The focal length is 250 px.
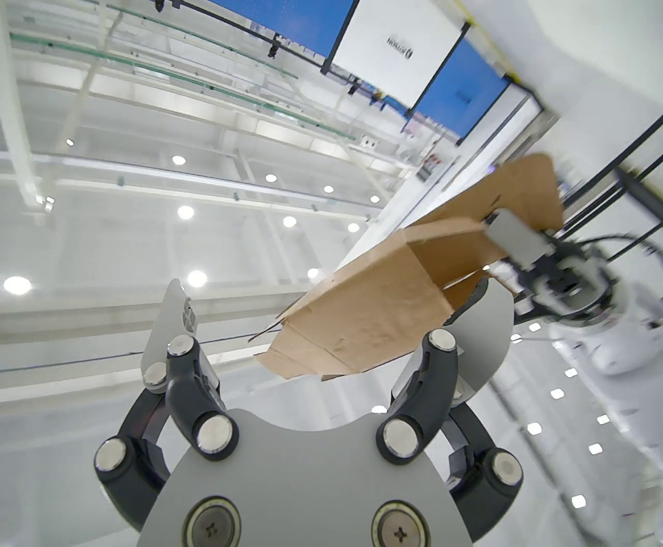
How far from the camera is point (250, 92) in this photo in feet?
13.025

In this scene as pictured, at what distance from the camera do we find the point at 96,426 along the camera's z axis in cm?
227.1

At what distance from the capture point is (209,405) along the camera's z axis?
2.79 inches

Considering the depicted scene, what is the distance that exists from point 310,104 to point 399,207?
2380mm

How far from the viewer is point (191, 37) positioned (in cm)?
338.7

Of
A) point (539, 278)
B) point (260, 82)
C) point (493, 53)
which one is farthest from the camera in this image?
point (260, 82)

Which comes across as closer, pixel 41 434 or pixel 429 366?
pixel 429 366

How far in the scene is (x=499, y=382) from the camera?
4.054 metres

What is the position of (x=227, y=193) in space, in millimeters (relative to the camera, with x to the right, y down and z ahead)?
(-1358, -1270, 4020)

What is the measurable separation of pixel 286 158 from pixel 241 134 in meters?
0.921

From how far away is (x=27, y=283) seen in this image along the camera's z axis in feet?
9.062

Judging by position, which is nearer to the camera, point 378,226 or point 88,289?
point 88,289

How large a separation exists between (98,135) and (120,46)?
132.0 cm

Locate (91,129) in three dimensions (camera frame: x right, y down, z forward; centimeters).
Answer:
(-317.5, -211.3, 350.5)

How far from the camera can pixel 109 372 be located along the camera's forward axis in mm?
2315

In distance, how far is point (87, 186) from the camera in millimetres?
3294

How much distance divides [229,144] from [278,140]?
91.3 cm
